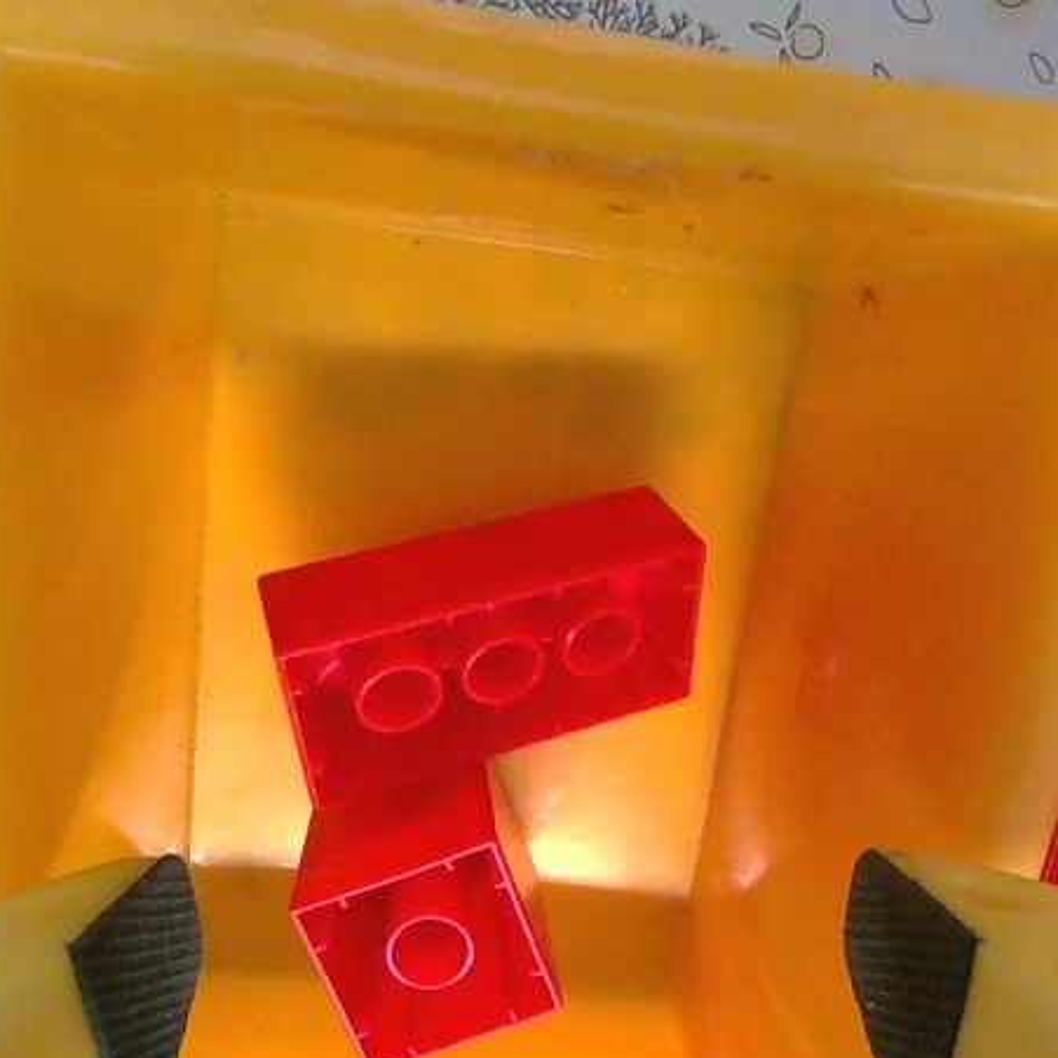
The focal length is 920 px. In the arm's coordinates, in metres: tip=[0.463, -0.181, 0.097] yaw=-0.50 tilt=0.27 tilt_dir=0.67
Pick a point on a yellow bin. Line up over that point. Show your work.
Yellow bin: at (26, 470)
Where the gripper would land: (486, 742)
Offset right in the picture ~ -0.045 m
Offset up in the picture ~ 0.045 m
Picture right, in the arm's axes = (cos(yaw), sin(yaw)) = (cos(-0.50), sin(-0.50)) = (0.878, -0.479)
Picture up, in the arm's axes = (-sin(yaw), cos(yaw)) = (0.479, 0.878)
Move = offset right * picture right + offset up * picture up = -0.045 * (0.878, -0.479) + 0.045 * (0.479, 0.878) = (-0.018, 0.061) m
Goal = tip + move = (0.463, -0.181) + (-0.018, 0.061) = (0.445, -0.120) m
Length of the move = sqrt((-0.018)**2 + 0.061**2) = 0.064 m
Lined up already (within 0.02 m)? 0.064 >= 0.02, so no
